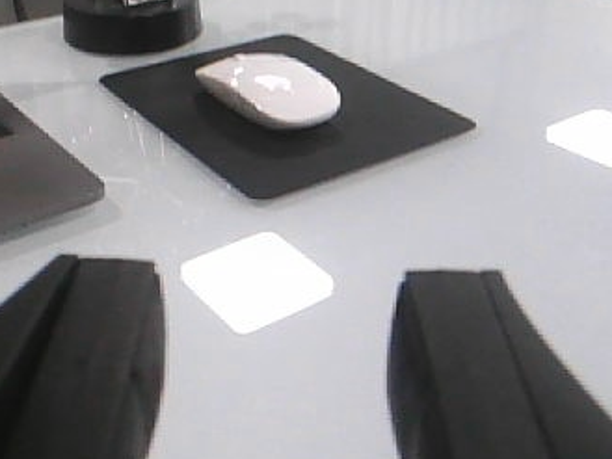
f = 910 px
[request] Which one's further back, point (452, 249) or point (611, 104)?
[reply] point (611, 104)
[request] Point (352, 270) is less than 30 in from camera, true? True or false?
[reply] true
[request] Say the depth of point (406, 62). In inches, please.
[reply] approx. 25.7 in
